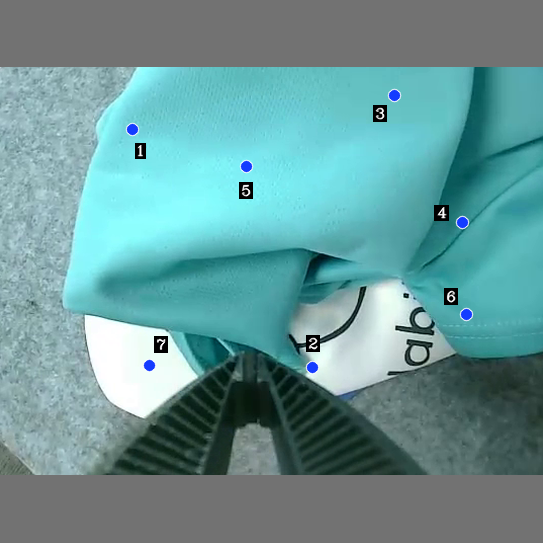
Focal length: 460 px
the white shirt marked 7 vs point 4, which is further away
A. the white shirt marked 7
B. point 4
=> A
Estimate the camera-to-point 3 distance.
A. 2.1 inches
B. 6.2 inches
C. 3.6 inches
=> B
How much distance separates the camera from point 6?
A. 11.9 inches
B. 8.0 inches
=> B
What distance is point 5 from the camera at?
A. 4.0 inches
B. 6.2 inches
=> B
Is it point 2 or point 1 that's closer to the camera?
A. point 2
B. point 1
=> B
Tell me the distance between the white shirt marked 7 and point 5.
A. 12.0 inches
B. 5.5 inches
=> B
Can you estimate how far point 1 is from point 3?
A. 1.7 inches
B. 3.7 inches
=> B
